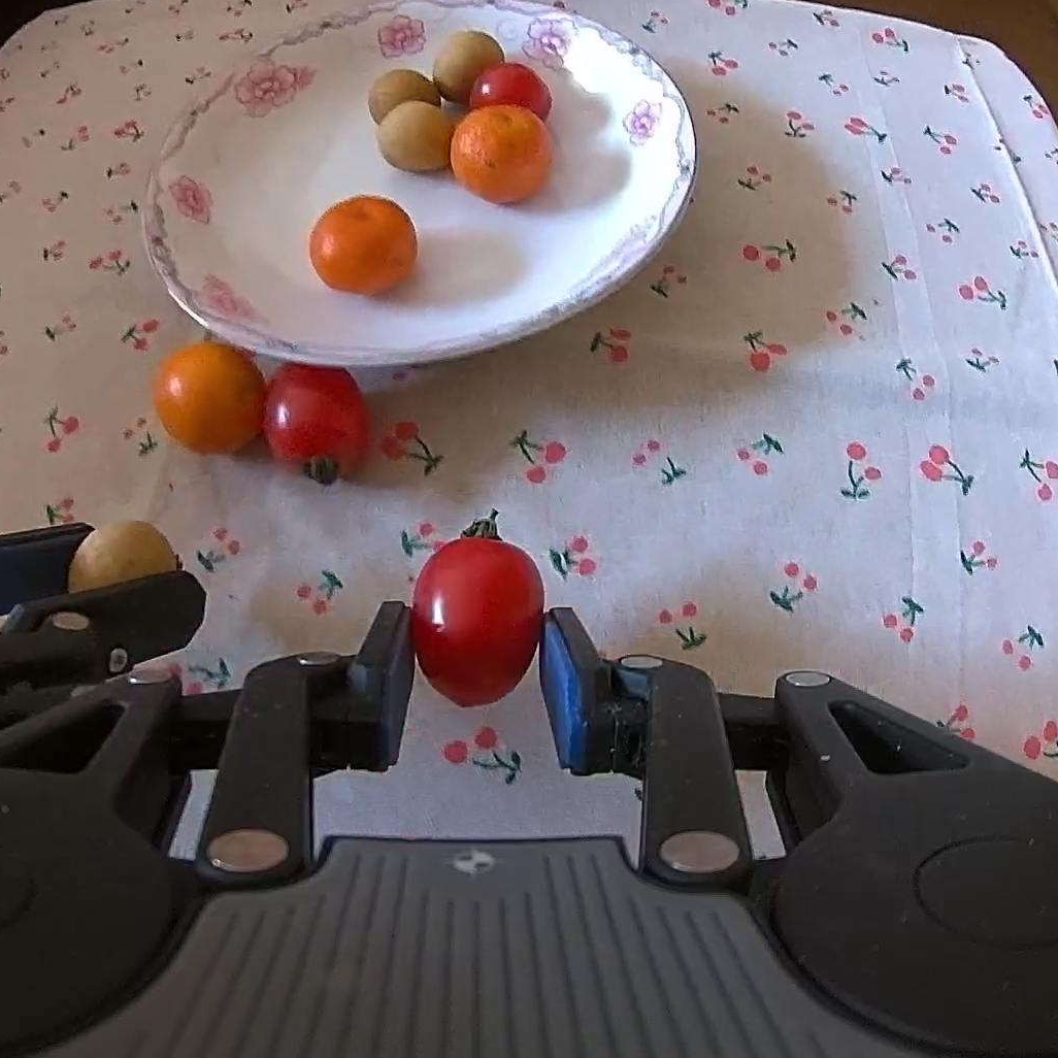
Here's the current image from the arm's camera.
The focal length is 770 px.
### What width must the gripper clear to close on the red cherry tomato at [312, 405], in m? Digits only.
0.029

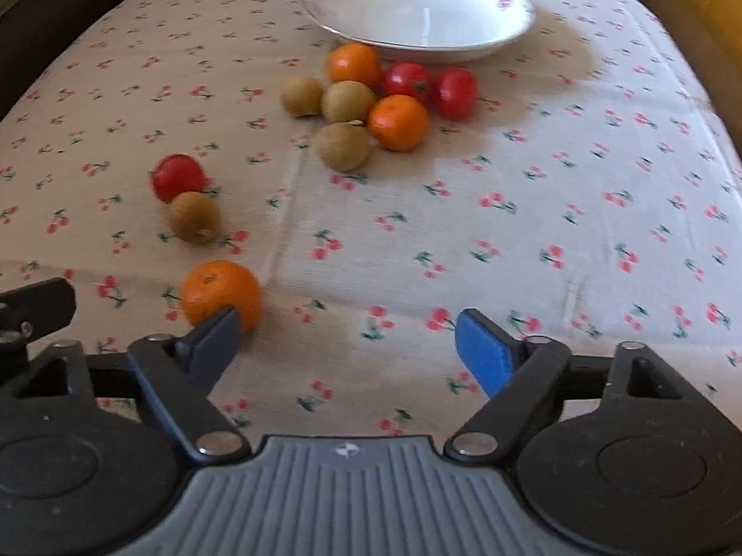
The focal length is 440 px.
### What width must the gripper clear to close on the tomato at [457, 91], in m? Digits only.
0.025

